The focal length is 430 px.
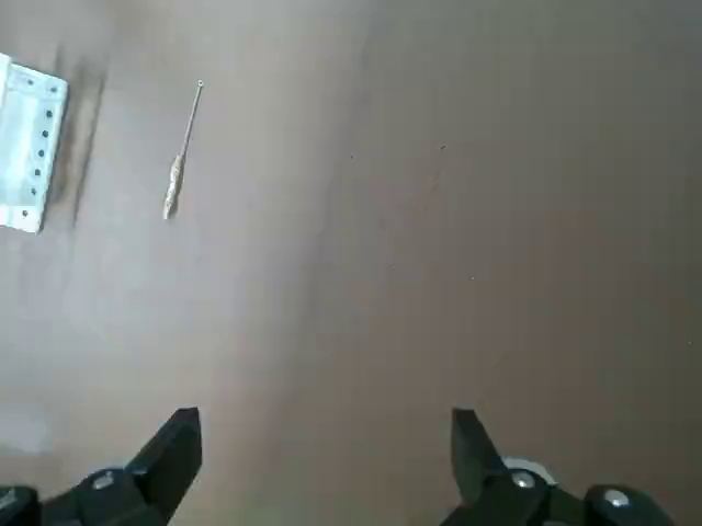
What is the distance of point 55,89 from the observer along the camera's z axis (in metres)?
0.578

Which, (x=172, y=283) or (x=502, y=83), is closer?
(x=502, y=83)

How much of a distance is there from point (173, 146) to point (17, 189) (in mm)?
228

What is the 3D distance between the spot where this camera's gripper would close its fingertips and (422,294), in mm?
446

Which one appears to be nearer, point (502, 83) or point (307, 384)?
point (502, 83)

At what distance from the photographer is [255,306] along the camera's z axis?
604 millimetres

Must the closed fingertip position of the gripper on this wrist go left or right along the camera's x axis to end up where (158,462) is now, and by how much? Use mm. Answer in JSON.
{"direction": "left", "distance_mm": 41}

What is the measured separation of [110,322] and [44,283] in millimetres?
112

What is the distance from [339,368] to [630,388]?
40.8 centimetres

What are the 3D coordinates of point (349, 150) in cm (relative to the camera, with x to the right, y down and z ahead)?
(-0.4, -15.3, 57.0)

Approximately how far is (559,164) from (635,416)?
1.215ft

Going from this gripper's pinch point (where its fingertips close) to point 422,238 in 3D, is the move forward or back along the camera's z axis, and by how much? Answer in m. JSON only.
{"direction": "forward", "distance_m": 0.424}

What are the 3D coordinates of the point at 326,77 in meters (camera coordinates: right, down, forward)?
(-0.035, -0.249, 0.560)

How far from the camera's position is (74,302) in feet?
2.032

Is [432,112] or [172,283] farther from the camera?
[172,283]

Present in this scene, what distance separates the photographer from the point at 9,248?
613mm

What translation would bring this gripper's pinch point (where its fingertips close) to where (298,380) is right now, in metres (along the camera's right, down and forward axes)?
(-0.069, 0.113, 0.458)

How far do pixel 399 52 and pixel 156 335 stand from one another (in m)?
0.521

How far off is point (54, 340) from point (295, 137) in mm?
469

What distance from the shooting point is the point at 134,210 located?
23.53 inches

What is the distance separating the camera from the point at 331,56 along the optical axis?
557 millimetres

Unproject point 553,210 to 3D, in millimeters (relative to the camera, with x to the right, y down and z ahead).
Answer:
(268, -72, 565)

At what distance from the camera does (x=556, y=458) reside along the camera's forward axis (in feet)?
1.991

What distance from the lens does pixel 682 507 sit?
0.605m

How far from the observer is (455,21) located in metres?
0.542
